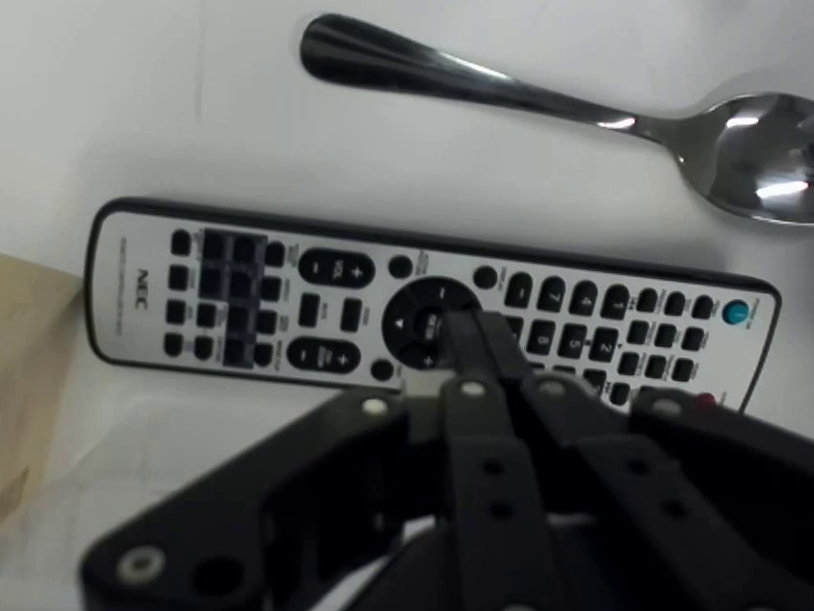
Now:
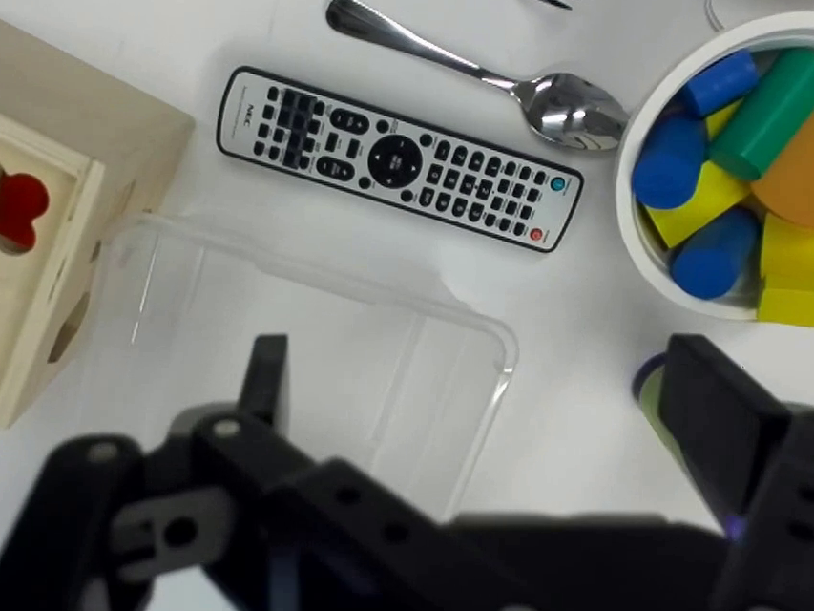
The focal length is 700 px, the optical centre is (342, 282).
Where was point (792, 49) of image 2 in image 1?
out of view
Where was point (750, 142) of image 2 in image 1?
out of view
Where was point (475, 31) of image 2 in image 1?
[585, 40]
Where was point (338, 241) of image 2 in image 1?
hidden
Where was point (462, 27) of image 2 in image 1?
[559, 36]
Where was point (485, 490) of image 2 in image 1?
out of view
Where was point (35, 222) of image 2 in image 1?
out of view
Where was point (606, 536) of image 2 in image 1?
on the gripper
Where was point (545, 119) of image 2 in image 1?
[737, 184]
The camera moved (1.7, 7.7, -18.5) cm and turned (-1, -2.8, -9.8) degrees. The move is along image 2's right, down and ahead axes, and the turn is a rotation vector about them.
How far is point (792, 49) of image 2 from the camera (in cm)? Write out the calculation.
Same point in image 1: out of view, so can't triangulate
Depth by eye ≈ 33.7 cm
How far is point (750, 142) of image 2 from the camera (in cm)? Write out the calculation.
Same point in image 1: out of view, so can't triangulate
Depth by eye ≈ 33.7 cm
